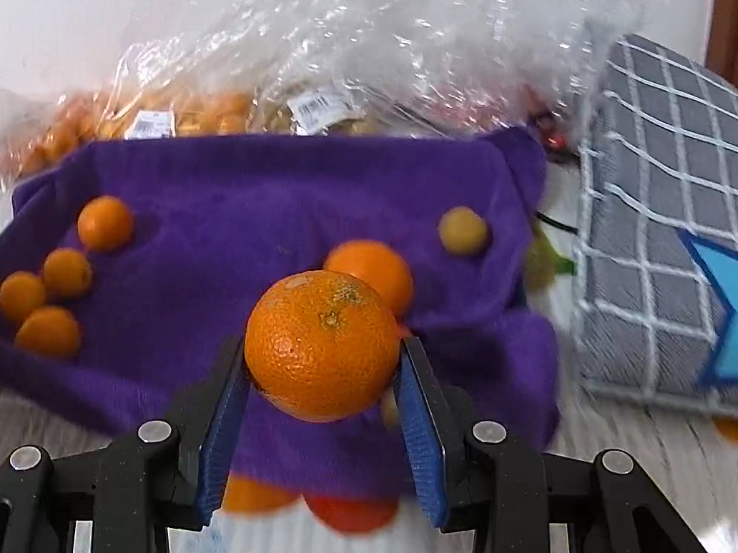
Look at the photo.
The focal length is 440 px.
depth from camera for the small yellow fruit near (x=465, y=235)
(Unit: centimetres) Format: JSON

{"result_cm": 23}

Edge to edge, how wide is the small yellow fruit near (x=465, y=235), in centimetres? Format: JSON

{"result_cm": 3}

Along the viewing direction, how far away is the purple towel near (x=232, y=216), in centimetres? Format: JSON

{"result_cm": 29}

